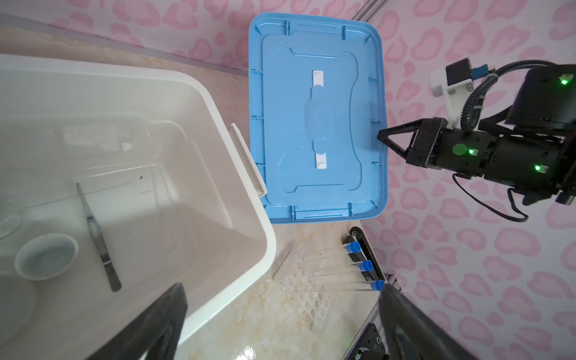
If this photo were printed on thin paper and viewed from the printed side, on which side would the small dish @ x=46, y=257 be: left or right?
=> left
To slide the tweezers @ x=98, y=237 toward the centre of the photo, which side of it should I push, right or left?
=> left
